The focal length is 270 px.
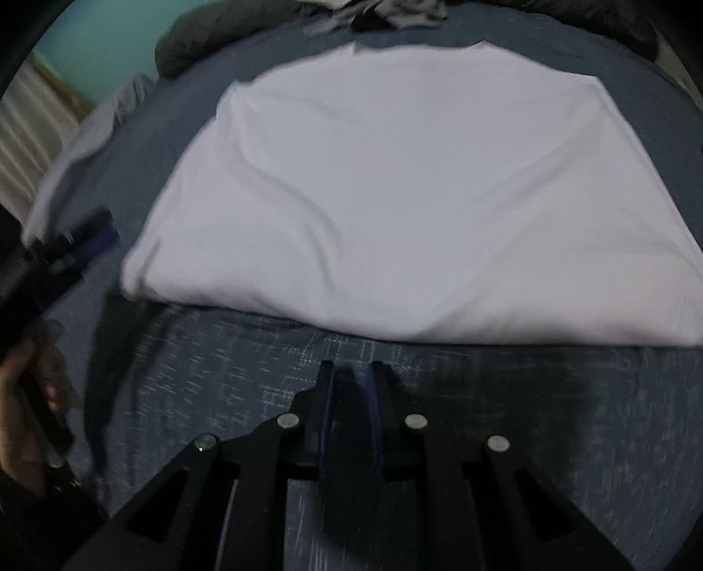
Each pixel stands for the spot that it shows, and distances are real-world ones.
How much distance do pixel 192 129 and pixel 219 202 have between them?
0.165 metres

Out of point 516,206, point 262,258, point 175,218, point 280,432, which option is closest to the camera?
point 280,432

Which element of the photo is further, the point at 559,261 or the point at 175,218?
the point at 175,218

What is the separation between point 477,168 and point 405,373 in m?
0.108

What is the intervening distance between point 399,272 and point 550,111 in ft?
0.539

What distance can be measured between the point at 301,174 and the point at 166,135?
267 mm

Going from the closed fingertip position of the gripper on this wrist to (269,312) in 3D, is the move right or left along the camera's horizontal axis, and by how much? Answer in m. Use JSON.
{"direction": "left", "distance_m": 0.042}

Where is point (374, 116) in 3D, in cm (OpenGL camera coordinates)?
(1.3, 12.1, -14.5)

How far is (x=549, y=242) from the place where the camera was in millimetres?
92

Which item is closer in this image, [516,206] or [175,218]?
[516,206]

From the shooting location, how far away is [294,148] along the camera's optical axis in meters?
0.150

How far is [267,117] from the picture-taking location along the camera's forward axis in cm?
17.3

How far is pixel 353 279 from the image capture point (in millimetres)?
117

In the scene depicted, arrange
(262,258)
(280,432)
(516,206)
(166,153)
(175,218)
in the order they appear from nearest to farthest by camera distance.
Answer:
(280,432)
(516,206)
(262,258)
(175,218)
(166,153)

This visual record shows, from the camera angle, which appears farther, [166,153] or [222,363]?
[166,153]

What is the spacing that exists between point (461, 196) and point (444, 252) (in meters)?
0.033

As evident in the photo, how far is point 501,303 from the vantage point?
0.096 meters

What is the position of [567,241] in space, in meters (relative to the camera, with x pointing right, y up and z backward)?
(0.092, 0.027, -0.089)

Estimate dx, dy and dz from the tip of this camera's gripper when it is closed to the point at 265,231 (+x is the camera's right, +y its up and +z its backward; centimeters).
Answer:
(-4.7, 7.4, -0.4)

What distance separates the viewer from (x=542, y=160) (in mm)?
104

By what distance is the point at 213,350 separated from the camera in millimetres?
123

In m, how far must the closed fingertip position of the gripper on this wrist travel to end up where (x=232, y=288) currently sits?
0.077

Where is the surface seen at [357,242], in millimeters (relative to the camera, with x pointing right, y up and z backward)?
(2, 28, -124)

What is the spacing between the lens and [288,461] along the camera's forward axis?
0.208 feet

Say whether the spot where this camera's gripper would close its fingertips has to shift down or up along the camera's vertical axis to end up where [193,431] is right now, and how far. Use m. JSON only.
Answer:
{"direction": "down", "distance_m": 0.026}

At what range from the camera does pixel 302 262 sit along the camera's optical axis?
0.126 metres

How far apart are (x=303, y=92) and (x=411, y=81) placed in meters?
0.090
